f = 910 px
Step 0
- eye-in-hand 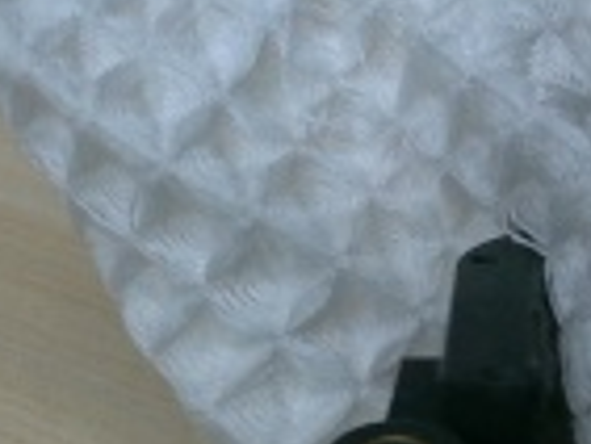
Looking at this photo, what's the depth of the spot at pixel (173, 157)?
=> ~12.9 cm
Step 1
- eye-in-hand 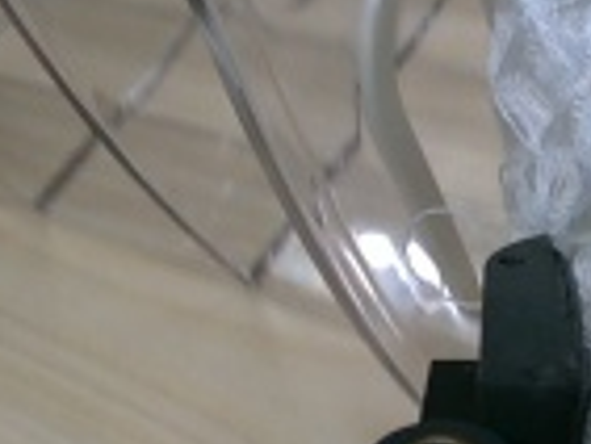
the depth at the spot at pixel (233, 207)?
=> ~26.0 cm
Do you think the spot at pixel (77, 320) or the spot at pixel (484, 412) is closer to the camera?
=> the spot at pixel (484, 412)
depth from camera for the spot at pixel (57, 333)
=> ~25.8 cm
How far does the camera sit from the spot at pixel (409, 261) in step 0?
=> ~12.1 cm
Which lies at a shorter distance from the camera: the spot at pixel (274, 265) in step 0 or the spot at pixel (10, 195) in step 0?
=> the spot at pixel (274, 265) in step 0
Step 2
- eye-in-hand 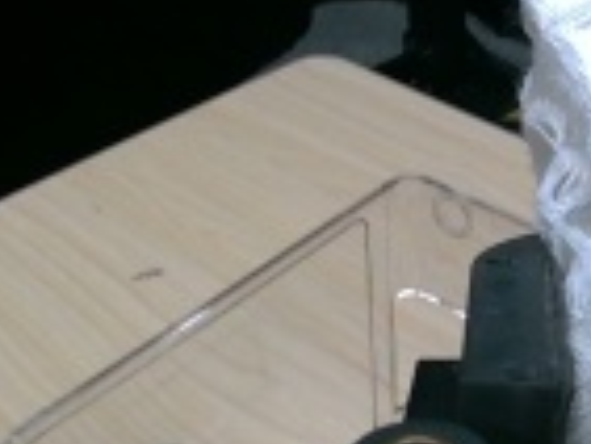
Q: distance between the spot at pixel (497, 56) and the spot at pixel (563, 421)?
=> ~175.9 cm
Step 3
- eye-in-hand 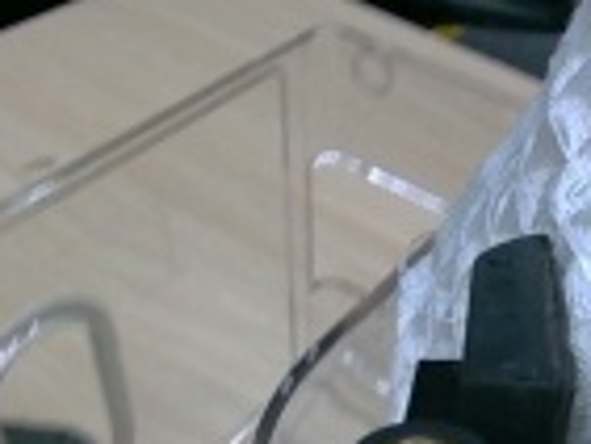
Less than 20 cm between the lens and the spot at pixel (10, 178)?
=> no
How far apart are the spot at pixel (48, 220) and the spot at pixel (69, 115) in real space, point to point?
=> ~28.2 cm
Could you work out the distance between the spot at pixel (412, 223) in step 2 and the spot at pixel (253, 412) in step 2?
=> ~14.5 cm
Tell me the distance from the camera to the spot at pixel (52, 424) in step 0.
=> ~15.2 cm
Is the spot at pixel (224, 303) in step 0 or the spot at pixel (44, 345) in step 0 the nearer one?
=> the spot at pixel (224, 303) in step 0
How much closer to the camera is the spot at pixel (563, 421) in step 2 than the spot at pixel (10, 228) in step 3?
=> 13.6 cm
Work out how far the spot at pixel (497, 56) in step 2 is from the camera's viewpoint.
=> ~176.0 cm
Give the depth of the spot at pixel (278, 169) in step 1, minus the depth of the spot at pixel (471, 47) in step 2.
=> -148.4 cm
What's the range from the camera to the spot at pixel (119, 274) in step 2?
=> ~47.8 cm
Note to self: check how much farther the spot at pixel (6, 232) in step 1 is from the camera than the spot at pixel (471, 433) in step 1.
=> ~21.7 cm
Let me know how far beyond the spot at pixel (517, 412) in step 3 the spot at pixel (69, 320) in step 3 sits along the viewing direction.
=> ~16.8 cm
